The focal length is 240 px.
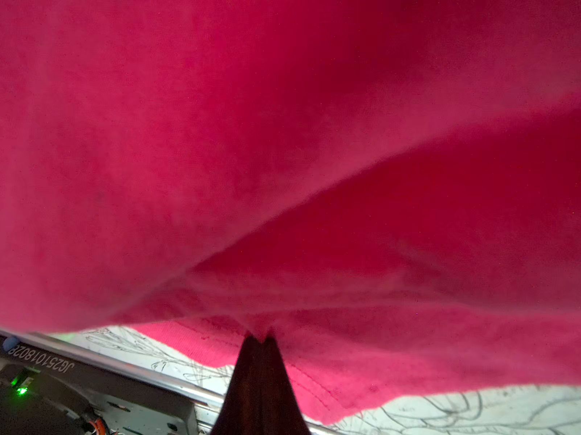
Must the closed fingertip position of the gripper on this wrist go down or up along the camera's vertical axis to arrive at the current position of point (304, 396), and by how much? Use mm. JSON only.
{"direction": "down", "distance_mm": 24}

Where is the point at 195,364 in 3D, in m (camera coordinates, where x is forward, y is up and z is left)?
(0.117, -0.068, 0.047)

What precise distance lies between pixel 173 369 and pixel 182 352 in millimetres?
23

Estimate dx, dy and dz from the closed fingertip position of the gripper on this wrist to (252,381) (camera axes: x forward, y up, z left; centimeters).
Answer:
(-2.5, 0.5, 0.0)

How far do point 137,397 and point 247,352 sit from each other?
0.102 m

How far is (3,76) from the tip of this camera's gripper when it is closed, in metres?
0.106

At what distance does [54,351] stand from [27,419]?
3.7 centimetres

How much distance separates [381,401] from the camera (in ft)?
0.336

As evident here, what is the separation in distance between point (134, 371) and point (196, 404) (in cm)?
4.0

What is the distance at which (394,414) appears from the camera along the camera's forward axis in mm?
110

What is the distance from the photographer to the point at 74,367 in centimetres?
13.3

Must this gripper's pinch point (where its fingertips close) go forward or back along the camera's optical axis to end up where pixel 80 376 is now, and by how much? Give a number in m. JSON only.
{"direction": "forward", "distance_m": 0.036}

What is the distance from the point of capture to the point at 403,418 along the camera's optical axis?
111mm

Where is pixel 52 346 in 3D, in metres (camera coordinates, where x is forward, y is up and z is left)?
(0.133, -0.074, 0.144)

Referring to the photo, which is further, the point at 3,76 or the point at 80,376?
the point at 80,376

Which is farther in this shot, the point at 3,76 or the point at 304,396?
the point at 304,396

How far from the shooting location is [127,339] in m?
0.114

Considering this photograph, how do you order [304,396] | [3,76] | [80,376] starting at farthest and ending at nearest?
1. [80,376]
2. [304,396]
3. [3,76]

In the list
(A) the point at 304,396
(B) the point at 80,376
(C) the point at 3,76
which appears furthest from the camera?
(B) the point at 80,376

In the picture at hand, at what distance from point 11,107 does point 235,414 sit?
8.7cm

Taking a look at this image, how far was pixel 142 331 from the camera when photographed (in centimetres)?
10.8

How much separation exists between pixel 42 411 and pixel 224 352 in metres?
0.134

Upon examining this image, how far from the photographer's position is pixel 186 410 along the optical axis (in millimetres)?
135

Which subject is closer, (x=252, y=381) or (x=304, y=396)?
(x=252, y=381)

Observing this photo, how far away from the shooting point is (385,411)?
0.109m

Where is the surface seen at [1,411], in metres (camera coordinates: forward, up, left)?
(0.129, -0.111, 0.175)

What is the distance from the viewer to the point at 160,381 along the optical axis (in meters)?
0.133
